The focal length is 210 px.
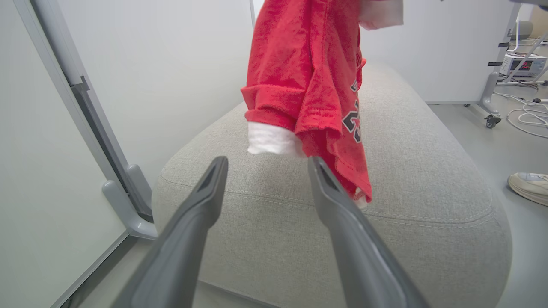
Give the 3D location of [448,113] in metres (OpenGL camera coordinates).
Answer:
(1.063, 0.209, -1.260)

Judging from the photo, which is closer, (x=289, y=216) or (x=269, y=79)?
(x=269, y=79)

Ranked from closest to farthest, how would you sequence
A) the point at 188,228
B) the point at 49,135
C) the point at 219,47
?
the point at 188,228
the point at 49,135
the point at 219,47

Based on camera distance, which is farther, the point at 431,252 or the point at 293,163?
the point at 293,163

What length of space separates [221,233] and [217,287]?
0.169 meters

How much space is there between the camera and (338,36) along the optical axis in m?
0.173

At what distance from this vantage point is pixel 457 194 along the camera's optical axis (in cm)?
24.4

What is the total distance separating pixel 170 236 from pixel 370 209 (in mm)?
243

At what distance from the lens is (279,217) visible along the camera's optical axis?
0.281 metres

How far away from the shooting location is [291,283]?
310 millimetres

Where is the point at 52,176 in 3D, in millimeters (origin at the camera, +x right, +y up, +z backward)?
(-488, -64, -433)

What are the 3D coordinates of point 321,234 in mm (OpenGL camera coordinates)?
(58, -110, -262)

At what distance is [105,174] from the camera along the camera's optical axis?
546 millimetres

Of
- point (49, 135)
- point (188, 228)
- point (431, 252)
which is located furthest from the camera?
point (49, 135)

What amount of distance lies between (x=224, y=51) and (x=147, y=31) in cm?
45.9

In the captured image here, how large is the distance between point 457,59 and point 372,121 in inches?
43.13

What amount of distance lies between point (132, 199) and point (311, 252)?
0.608 meters

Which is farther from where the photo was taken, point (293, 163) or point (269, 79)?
point (293, 163)

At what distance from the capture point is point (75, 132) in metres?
0.472

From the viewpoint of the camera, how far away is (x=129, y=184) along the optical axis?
0.616m

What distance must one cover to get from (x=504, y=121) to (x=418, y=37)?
72.5cm

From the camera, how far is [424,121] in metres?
0.388

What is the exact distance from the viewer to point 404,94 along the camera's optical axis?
0.526 metres
